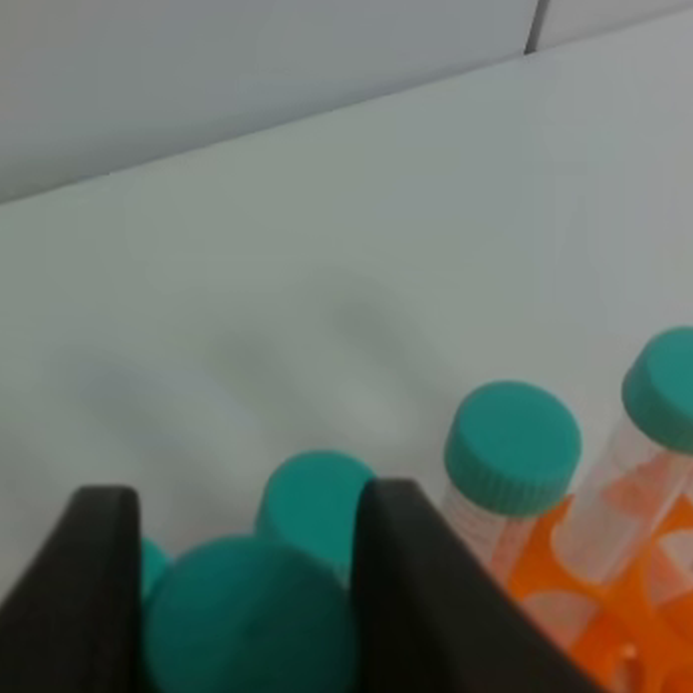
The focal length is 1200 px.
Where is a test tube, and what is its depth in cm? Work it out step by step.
Location: (512, 451)
Endpoints: (450, 436), (552, 506)
Size in the image = √((552 - 450)² + (506 - 436)²) = 124 px
Actual size ≈ 1.9 cm
Depth = focal length · actual size / size in the image = 1200 · 1.9 / 124 = 18.4 cm
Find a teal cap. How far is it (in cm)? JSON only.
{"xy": [690, 391], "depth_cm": 20.1}
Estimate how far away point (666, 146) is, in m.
0.413
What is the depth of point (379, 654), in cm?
10.7
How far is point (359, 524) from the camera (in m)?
0.115
